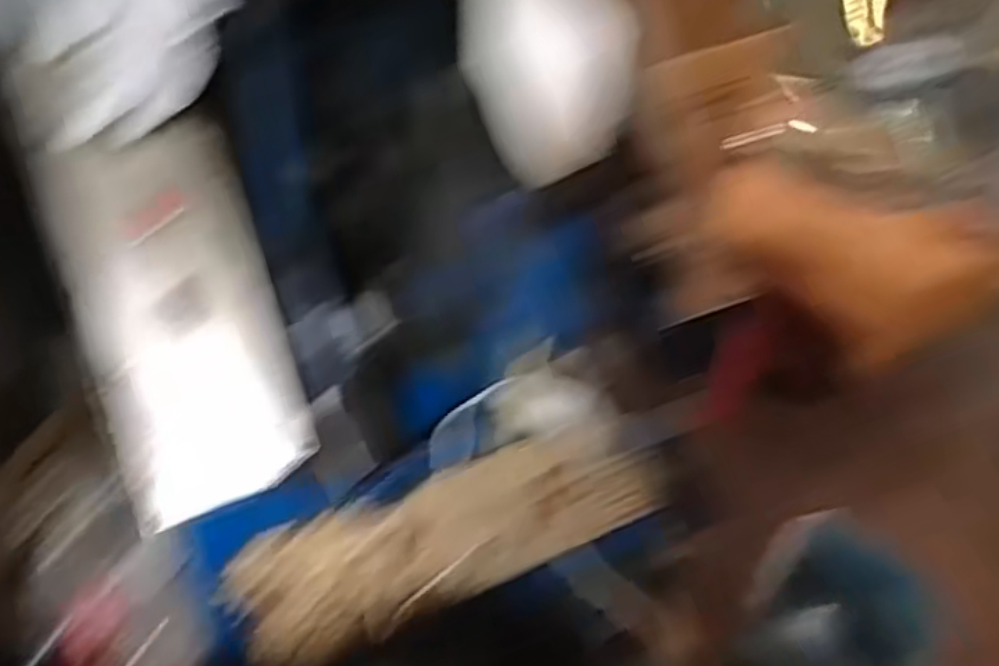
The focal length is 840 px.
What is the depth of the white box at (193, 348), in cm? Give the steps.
Edge pixels: (102, 144), (218, 508)
True span ≈ 35.5 cm
Apparent span = √((218 - 102)² + (508 - 144)²) = 382 px
Depth = focal length · true span / apparent span = 840 · 35.5 / 382 = 78.1 cm
